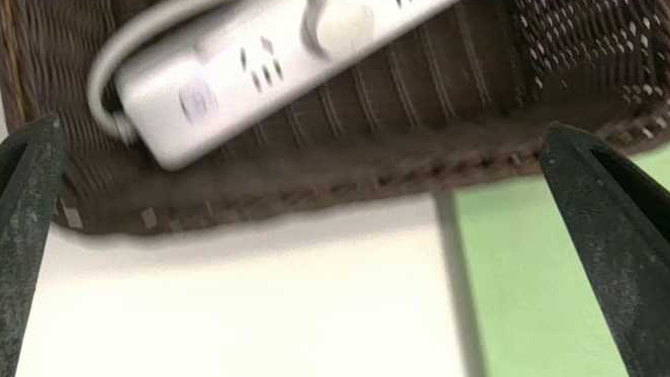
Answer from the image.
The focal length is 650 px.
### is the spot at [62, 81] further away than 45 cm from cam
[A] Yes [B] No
[B]

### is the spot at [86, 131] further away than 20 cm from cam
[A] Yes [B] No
[A]

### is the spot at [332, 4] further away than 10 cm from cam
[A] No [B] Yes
[B]

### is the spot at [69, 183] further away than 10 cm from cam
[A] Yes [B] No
[A]

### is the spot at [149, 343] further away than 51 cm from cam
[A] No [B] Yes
[A]

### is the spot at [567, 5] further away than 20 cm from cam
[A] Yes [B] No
[A]

